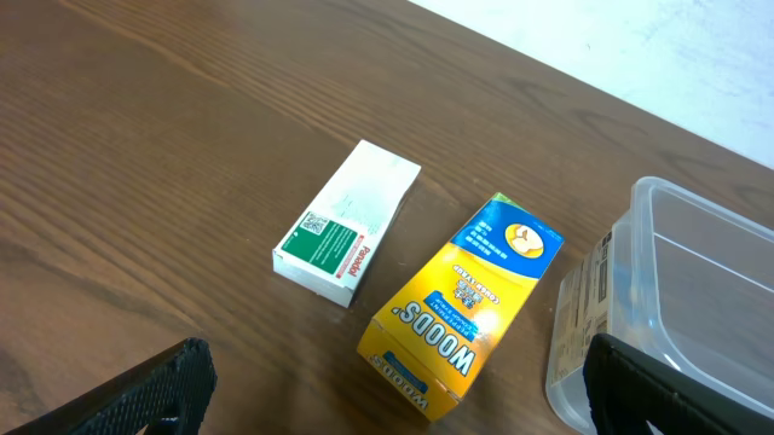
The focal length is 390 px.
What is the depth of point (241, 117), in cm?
31.9
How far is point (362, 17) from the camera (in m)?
0.489
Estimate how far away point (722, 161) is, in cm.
49.6
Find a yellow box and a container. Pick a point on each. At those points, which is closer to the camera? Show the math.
Yellow box: pixel (437, 330), depth ~ 19.8 cm
Container: pixel (670, 284), depth ~ 24.0 cm
Compare the depths: 19.8 < 24.0
Closer to the camera: yellow box
